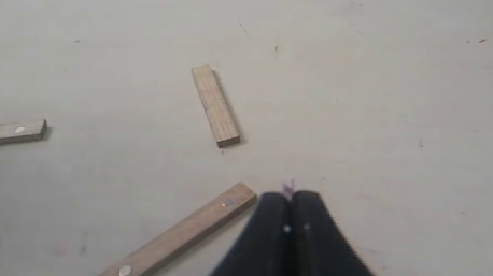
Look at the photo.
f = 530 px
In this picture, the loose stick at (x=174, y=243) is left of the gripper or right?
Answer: left
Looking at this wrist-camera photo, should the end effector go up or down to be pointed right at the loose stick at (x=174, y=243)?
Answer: down
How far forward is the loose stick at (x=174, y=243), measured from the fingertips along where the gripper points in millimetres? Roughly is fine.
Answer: 176
